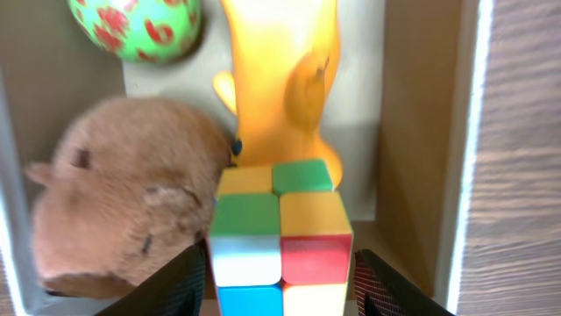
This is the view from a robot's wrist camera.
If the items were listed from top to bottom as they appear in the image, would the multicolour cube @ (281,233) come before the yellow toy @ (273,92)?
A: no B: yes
A
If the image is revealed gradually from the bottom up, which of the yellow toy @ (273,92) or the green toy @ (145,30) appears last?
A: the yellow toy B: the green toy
B
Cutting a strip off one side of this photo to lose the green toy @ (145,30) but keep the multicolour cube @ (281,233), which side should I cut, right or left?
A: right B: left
B
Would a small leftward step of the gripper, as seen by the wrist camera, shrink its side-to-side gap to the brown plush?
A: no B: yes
B
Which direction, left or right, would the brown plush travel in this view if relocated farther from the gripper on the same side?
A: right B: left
B
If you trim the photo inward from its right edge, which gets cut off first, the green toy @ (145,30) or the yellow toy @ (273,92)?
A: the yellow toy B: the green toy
A
